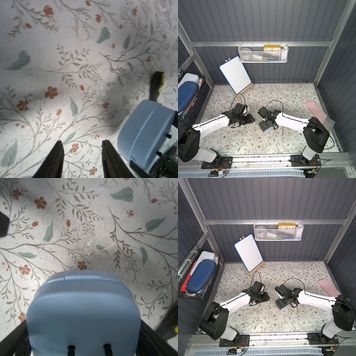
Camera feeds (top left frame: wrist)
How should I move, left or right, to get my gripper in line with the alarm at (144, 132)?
Right
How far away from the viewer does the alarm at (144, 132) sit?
~12.5 centimeters
